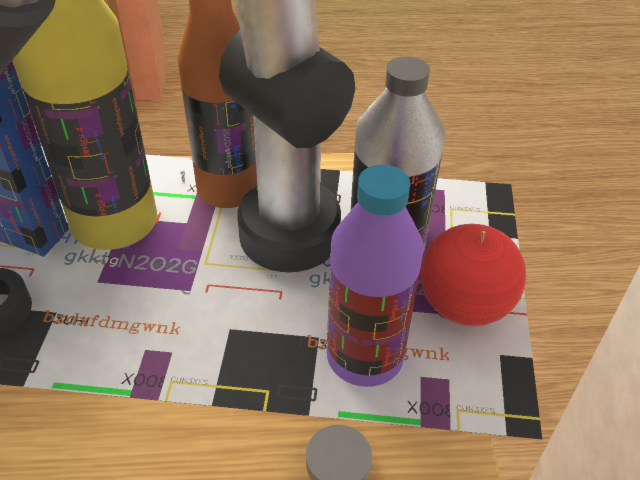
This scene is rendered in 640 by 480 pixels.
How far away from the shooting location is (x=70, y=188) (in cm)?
55.9

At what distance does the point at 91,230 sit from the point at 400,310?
27.9 centimetres

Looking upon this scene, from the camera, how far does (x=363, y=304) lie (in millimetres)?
451

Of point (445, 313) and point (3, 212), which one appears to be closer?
point (445, 313)

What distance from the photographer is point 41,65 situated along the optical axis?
476 millimetres

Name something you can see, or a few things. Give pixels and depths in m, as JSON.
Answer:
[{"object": "bottle", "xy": [373, 280], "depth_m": 0.433}]

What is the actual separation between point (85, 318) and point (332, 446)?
0.222 meters

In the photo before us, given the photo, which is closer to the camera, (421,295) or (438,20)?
(421,295)

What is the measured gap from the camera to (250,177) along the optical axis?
2.074 feet

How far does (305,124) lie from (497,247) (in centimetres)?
16.5

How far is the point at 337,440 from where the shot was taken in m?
0.477

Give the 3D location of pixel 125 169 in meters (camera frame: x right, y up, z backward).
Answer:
(-0.153, 0.055, -0.559)

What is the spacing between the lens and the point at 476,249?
1.692 feet

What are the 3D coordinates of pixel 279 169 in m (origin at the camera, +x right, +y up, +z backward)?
(-0.030, 0.053, -0.532)

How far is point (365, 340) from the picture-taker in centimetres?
47.8

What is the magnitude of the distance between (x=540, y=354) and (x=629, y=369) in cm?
67.6

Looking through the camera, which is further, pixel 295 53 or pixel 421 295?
pixel 421 295

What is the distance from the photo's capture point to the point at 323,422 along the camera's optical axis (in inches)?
19.64
